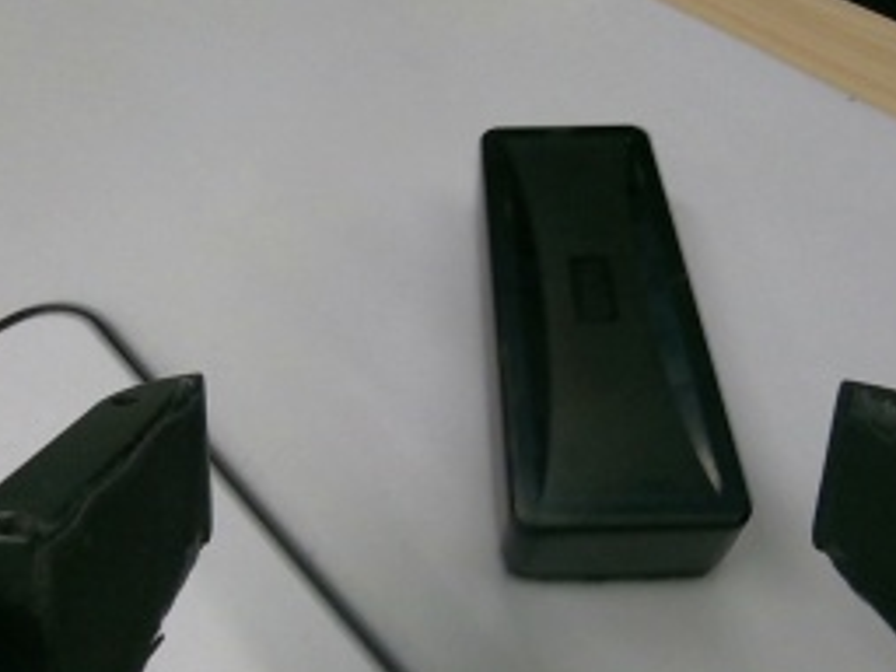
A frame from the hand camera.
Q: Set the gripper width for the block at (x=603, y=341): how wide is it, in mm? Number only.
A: 46
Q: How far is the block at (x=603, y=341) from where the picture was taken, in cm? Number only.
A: 17.2
